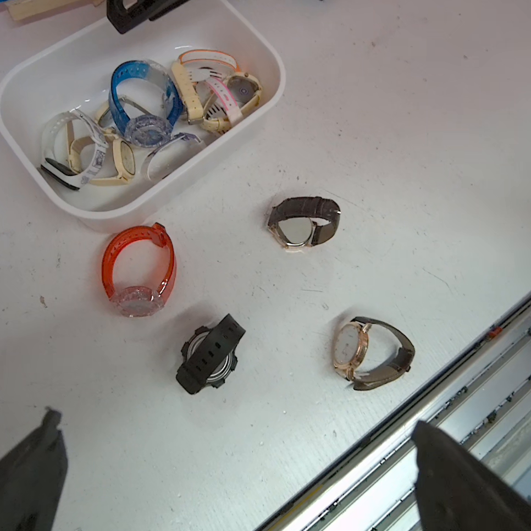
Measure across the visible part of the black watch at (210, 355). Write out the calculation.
Real size ≈ 6.1 cm
Opposite edges: (183, 388), (238, 323)
Size in the image = √((238 − 183)² + (388 − 323)²) = 85 px
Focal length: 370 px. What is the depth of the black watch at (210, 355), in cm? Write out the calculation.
Depth = focal length × real size / size in the image = 370 × 6.1 / 85 = 26.6 cm
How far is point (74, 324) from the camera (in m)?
0.316
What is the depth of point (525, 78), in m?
0.481
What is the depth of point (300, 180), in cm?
38.9
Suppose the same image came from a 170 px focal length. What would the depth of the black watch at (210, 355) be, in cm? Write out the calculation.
Depth = focal length × real size / size in the image = 170 × 6.1 / 85 = 12.2 cm
